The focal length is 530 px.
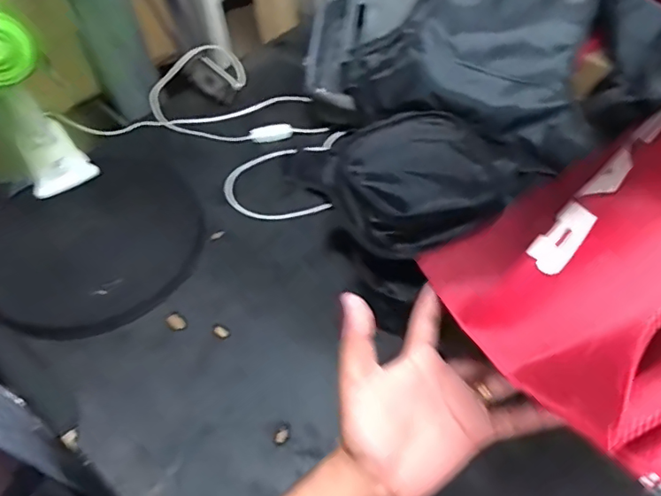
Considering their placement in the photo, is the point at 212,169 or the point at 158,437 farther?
the point at 212,169

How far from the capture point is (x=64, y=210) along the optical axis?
721 mm

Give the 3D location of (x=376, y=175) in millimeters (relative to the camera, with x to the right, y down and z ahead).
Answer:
(55, -86, 640)

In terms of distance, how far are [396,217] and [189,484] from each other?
32.1 cm

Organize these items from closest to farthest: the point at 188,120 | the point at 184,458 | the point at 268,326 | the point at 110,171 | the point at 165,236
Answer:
the point at 184,458 → the point at 268,326 → the point at 165,236 → the point at 110,171 → the point at 188,120

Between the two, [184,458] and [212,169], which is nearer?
[184,458]

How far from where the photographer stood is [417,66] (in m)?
0.695

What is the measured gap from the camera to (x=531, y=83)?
672 millimetres

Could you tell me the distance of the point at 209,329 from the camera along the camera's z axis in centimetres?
60.4

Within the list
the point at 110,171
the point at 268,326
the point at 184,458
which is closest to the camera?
the point at 184,458

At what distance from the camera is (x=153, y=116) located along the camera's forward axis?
0.909 m

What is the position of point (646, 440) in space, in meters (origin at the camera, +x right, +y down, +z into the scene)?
(0.074, 0.045, 0.127)

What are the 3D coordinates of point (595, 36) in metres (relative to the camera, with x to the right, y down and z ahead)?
(0.387, -0.308, 0.789)

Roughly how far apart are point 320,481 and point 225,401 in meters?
0.225

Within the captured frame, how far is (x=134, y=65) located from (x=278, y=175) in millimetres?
930

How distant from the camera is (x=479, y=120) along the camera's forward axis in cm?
68.0

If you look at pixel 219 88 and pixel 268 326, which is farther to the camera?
pixel 219 88

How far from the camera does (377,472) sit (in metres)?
0.324

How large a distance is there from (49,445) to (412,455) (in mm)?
491

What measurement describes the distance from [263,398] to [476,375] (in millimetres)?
241

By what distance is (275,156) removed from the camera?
0.812 m

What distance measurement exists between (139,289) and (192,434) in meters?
0.192

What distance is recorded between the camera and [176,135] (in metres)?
0.855
